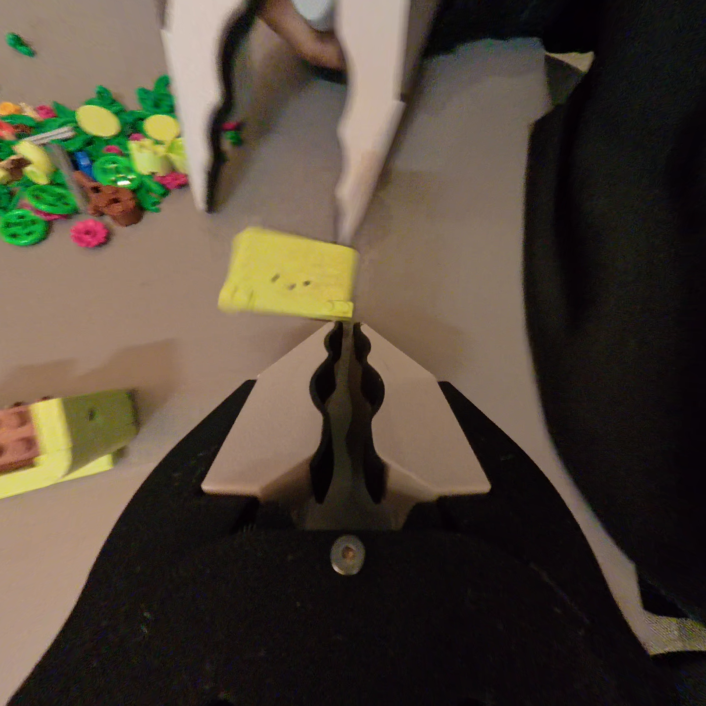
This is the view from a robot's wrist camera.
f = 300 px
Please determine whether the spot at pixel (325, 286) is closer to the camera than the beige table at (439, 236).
Yep
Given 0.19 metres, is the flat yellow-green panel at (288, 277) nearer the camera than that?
Yep
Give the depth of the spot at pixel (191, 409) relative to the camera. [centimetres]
The spot at pixel (191, 409) sits 13.8 centimetres from the camera.
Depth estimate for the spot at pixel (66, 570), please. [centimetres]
In this image, the depth of the spot at pixel (66, 570) is roughly 11.7 centimetres.
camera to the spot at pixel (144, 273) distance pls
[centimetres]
The spot at pixel (144, 273) sits 14.8 centimetres from the camera.
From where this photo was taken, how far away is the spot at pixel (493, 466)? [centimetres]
Along the camera's viewing axis, the spot at pixel (493, 466) is 6.9 centimetres out.
